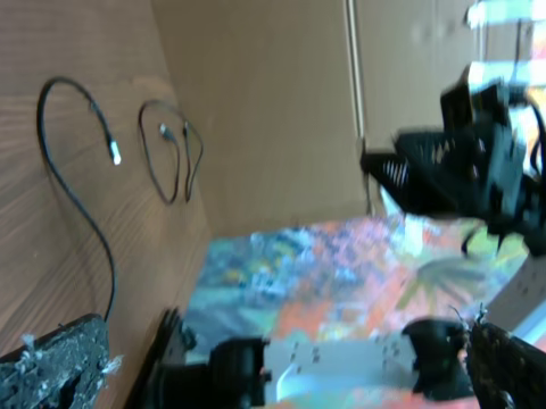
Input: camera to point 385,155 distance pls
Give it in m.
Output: About 0.341 metres.
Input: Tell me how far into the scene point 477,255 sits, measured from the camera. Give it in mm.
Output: About 1077 millimetres from the camera.
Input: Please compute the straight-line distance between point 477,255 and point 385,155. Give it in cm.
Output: Just about 91.7 centimetres.
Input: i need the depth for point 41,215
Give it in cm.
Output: Close to 37.0 centimetres.
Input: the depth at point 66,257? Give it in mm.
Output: That's 396 millimetres.
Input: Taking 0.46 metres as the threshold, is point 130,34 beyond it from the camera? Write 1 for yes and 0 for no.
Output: 1
